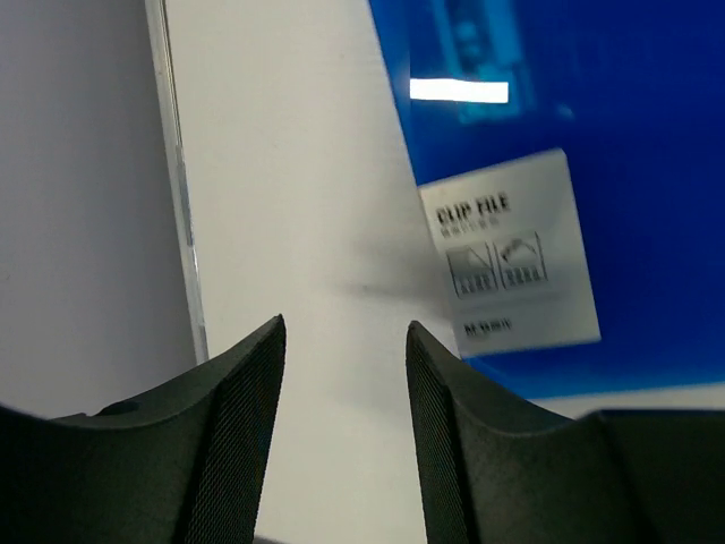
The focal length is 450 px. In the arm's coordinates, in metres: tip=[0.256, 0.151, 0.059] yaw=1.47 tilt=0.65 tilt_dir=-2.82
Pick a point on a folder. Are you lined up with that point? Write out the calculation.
Folder: pixel (633, 103)
Spot straight below the gripper: (382, 284)
Offset right in the image ≈ 0.086 m
Offset up in the image ≈ 0.073 m
Image right, in the arm's axes = (cos(yaw), sin(yaw)) = (cos(1.47), sin(1.47)) = (0.101, 0.995)
Image up, in the arm's axes = (-sin(yaw), cos(yaw)) = (-0.995, 0.101)
Move = offset right × image right + offset up × image up = 0.086 × (0.101, 0.995) + 0.073 × (-0.995, 0.101) = (-0.064, 0.093) m
Target = tip + move = (0.256, 0.151) + (-0.064, 0.093) = (0.192, 0.244) m
Distance to move = √((-0.064)² + 0.093²) = 0.113 m
Lined up (within 0.02 m)? 0.113 ≥ 0.02, so no
